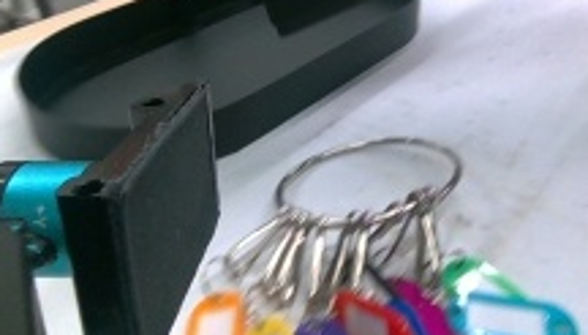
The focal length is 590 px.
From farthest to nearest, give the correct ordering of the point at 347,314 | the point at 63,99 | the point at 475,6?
the point at 475,6, the point at 63,99, the point at 347,314

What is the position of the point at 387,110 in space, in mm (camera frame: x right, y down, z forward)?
(56, -34, 346)

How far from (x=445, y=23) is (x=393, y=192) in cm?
20.4

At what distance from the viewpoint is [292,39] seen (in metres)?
0.43

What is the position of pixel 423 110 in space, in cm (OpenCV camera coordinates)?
(7.7, -3.4, 34.4)

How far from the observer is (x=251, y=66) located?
0.40m

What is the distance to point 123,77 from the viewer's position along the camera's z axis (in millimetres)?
393

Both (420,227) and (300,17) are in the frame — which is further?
(300,17)

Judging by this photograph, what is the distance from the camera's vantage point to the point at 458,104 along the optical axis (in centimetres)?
34.7

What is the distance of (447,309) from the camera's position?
229 mm

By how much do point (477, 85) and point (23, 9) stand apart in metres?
1.90

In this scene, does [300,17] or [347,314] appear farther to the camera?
[300,17]

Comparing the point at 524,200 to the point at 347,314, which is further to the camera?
the point at 524,200

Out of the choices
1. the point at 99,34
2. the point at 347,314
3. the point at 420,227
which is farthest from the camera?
the point at 99,34

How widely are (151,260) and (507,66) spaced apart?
0.35 meters

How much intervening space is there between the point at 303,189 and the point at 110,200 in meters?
0.23

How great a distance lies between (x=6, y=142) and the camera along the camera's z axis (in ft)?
1.13

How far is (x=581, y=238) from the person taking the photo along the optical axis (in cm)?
25.6

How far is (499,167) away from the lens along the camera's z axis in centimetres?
29.9

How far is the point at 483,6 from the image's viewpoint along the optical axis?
18.10 inches

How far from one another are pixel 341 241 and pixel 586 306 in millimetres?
100

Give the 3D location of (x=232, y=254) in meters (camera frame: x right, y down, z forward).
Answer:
(-0.025, 0.036, 0.257)
